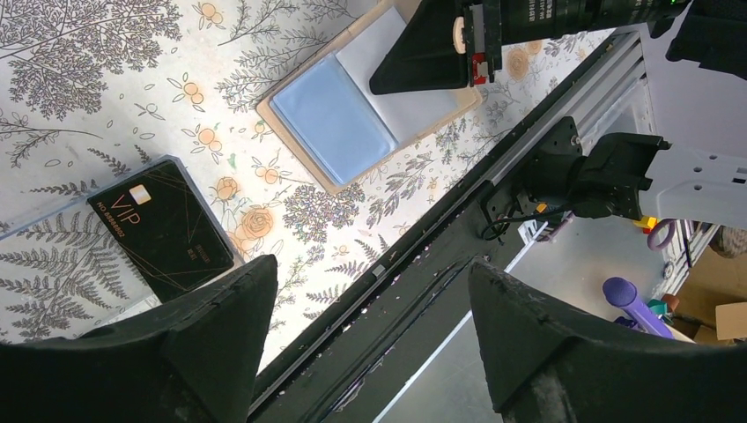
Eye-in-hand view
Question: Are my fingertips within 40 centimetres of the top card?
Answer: Yes

